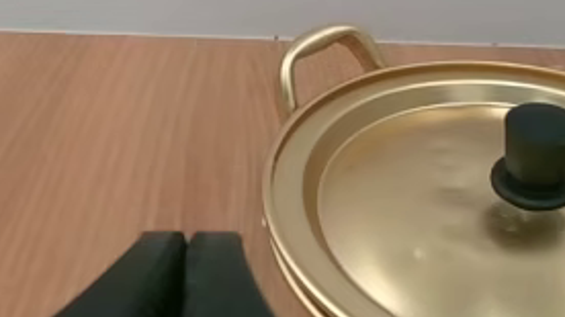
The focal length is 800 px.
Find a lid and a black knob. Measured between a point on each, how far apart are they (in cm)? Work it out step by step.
Lid: at (529, 236), depth ≈ 23.2 cm
Black knob: at (533, 178), depth ≈ 23.9 cm
Gap across the image ≈ 1.6 cm
Depth gap = 23.9 - 23.2 = 0.7 cm
Distance = √(gap across the image² + depth gap²) = √(1.6² + 0.7²) = 1.7 cm
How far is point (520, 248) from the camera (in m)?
0.227
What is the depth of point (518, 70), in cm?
31.8
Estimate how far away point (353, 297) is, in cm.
21.3
